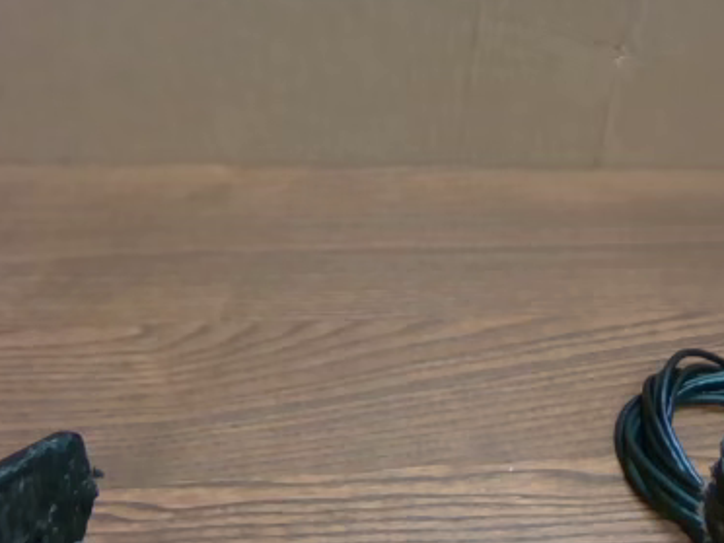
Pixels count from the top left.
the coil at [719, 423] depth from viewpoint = 33.5 centimetres.
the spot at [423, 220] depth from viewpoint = 52.7 centimetres.
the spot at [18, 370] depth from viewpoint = 36.3 centimetres.
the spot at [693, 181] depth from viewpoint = 61.4 centimetres.
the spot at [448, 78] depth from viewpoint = 58.7 centimetres.
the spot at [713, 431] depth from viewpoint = 32.9 centimetres.
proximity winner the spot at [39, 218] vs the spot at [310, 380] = The spot at [310, 380].
